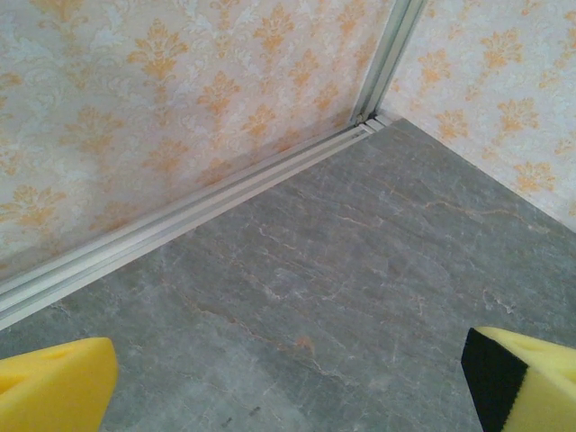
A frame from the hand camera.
Q: Depth reading at the bare table @ [341, 270]? Measure in centimeters.
A: 39.3 cm
Q: Depth reading at point [279, 270]? Measure in centimeters.
A: 37.8 cm
Q: Depth reading at point [67, 83]? Measure in centimeters.
A: 28.1 cm
Q: Depth reading at point [125, 22]? Measure in centimeters.
A: 28.1 cm
Q: Depth reading at point [380, 60]? Measure in centimeters.
A: 58.0 cm
Q: Depth reading at point [557, 45]? Measure in centimeters.
A: 43.9 cm
Q: Distance of point [61, 301] relative to the bare table @ [341, 270]? Measure in centimeters.
A: 27.5 cm
Q: Please tell me whether point [61, 301] or point [364, 269] is farther from the camera.
A: Point [364, 269]
